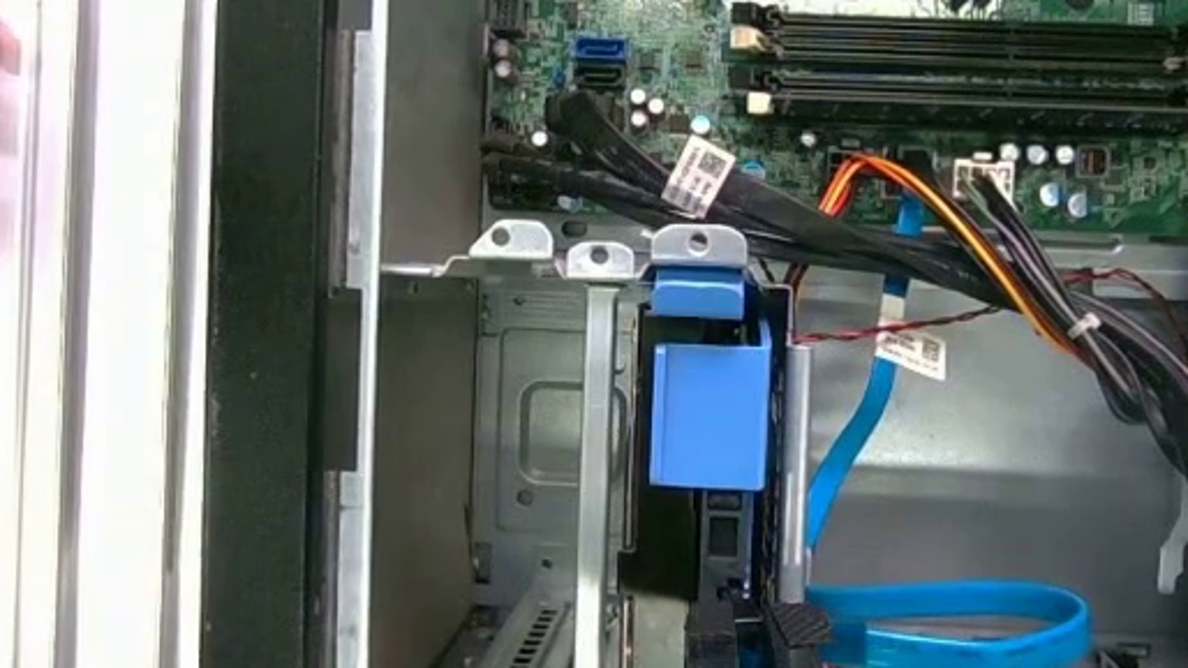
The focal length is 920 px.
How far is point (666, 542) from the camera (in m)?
0.174
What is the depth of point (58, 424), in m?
0.339
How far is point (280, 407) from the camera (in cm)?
15.4
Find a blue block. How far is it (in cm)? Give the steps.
Pixel: (710, 389)
Opposite edges: (707, 489), (713, 346)
Size in pixels = sqrt((713 - 707)**2 + (489 - 346)**2) = 143 px
True size ~ 2.6 cm
Distance = focal length * true size / size in pixels = 920 * 2.6 / 143 = 16.7 cm
